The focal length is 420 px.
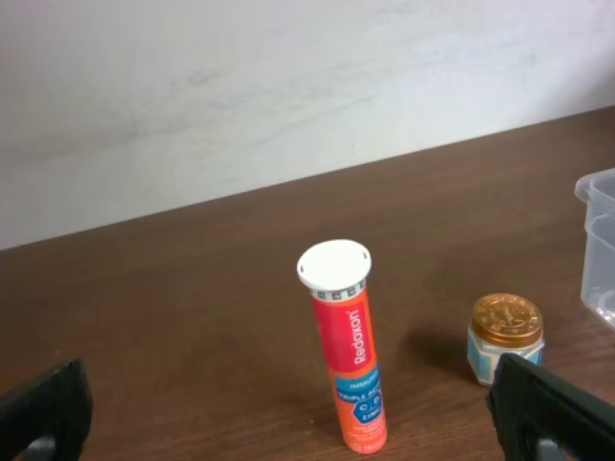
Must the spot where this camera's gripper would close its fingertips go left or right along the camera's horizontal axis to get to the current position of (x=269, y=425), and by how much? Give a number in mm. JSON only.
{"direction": "left", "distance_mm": 22}

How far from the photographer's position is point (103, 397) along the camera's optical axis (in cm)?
32.7

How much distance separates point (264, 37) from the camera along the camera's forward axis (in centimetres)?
52.6

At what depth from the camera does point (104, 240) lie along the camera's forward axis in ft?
1.894

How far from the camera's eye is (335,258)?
0.611 feet

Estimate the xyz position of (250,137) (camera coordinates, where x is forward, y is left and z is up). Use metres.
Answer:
(0.584, 0.081, 0.131)

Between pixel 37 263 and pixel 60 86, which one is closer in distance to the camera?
pixel 60 86

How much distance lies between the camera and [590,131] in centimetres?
58.1

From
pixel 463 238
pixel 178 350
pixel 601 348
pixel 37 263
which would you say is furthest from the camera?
pixel 37 263

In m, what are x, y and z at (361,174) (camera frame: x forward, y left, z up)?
(0.600, -0.077, 0.080)

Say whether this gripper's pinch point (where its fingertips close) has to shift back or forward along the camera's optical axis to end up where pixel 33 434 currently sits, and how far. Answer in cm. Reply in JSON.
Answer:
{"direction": "back", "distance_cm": 2.2}

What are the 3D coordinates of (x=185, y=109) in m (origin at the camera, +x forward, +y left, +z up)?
(0.554, 0.165, 0.163)

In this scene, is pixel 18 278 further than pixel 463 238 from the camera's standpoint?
Yes

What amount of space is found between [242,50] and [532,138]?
0.417 m

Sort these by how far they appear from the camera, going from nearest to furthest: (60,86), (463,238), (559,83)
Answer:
(463,238) < (60,86) < (559,83)

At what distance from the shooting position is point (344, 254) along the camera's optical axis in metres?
0.187

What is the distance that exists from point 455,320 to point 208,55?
0.430m

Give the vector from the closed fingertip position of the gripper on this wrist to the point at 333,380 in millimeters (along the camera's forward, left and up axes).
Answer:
(121, -17, -44)

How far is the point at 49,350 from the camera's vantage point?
391 mm

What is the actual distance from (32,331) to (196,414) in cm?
24.4

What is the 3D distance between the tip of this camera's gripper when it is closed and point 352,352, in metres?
0.109

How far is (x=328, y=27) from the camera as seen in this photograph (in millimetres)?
531

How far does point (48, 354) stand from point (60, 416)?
37.1 cm

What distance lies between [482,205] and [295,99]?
0.279 m

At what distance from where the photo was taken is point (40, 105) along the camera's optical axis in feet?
1.730

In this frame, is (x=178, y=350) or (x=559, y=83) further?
(x=559, y=83)

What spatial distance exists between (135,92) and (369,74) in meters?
0.313
